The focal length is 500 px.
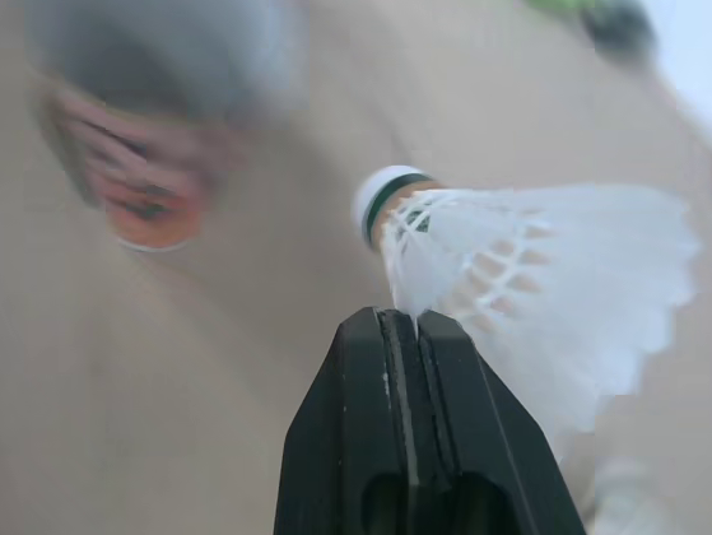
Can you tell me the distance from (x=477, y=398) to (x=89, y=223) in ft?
0.763

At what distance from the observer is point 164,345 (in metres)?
0.227

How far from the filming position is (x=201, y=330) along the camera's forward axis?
236 mm

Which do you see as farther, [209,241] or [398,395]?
[209,241]

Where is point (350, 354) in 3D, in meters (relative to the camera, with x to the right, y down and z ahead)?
(-0.001, 0.013, 0.072)

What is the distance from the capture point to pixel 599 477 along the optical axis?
0.252m

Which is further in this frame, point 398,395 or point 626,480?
point 626,480

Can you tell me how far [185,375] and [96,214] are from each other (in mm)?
93

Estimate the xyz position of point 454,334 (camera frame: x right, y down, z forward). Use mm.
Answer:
(15, 10, 78)

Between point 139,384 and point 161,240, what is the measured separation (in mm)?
72

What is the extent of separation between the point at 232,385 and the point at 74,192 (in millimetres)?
124

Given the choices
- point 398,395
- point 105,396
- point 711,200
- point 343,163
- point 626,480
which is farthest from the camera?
point 711,200

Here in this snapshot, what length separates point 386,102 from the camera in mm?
371

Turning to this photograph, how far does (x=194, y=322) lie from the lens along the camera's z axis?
0.237m

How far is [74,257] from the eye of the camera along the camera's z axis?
0.765 ft

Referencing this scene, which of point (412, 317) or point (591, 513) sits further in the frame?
point (591, 513)

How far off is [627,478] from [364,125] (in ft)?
0.866

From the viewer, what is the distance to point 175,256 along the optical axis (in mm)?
250

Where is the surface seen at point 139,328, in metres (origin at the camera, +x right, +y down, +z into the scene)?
(-0.099, 0.028, 0.227)

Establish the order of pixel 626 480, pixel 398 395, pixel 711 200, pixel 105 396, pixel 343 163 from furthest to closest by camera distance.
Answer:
pixel 711 200 → pixel 343 163 → pixel 626 480 → pixel 105 396 → pixel 398 395

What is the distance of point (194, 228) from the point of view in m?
0.259

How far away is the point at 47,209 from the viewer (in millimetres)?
240

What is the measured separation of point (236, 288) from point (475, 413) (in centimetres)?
20.3
